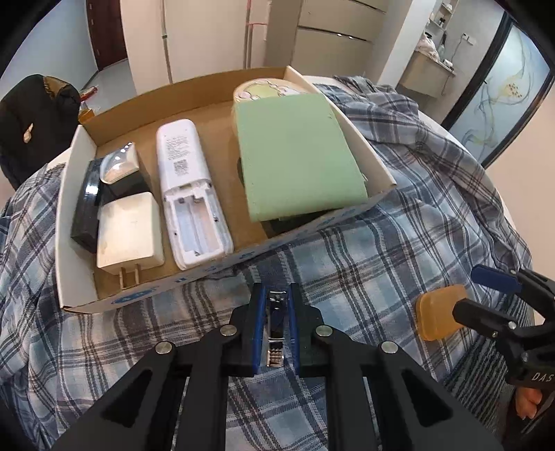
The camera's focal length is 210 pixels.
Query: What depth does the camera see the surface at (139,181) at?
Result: Its depth is about 12.2 cm.
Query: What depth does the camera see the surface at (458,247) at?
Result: Its depth is about 17.4 cm.
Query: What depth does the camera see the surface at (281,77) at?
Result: Its depth is about 19.8 cm.
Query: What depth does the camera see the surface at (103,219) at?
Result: Its depth is about 11.2 cm.
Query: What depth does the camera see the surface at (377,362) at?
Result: Its depth is about 6.1 cm.
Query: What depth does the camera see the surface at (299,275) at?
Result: Its depth is about 13.9 cm.
